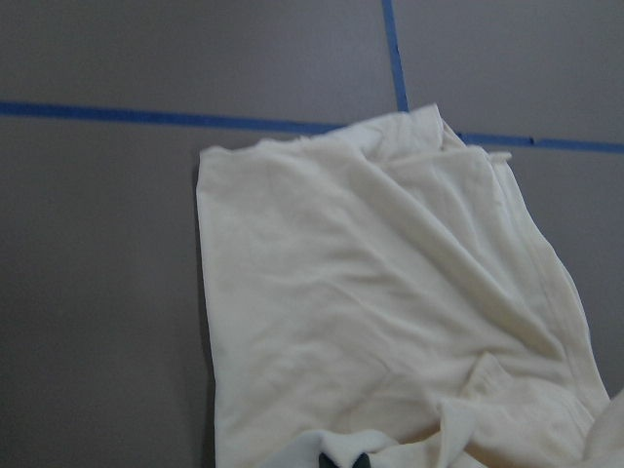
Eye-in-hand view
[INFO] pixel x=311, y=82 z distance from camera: 37.6 cm
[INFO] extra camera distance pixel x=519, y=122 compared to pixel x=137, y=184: 11.1 cm
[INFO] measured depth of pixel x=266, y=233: 32.3 cm
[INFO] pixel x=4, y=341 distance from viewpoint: 27.1 cm
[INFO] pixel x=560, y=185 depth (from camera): 42.6 cm
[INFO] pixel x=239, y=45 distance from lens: 36.5 cm
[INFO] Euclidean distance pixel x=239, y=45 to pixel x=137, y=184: 14.2 cm
